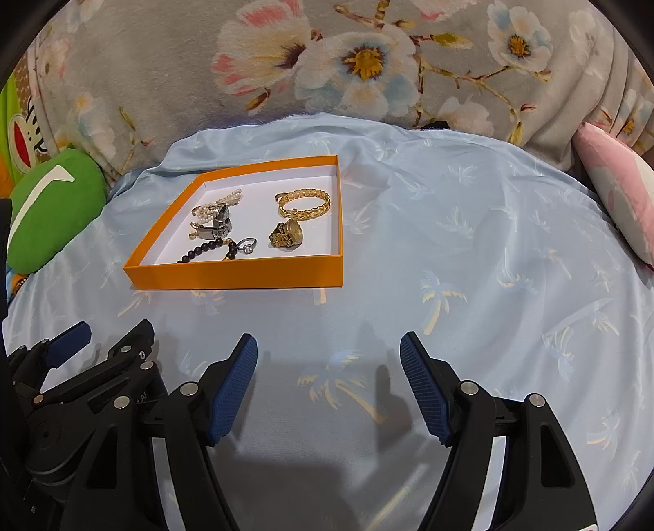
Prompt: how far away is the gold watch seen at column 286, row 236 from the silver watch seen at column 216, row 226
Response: Straight line: 95 millimetres.

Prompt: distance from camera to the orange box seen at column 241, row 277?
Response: Roughly 186 millimetres from the viewpoint.

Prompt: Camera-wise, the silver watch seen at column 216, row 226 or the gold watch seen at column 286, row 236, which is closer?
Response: The gold watch.

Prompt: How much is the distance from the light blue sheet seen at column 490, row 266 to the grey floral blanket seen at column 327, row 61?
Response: Looks like 393 millimetres.

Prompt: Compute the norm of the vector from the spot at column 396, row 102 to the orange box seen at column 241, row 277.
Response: Looks like 416 millimetres.

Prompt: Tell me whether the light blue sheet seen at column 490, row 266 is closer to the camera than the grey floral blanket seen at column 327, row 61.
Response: Yes

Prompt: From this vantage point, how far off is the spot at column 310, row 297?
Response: About 187 millimetres from the camera.

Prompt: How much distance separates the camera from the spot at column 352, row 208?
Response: It's roughly 267 millimetres from the lens.

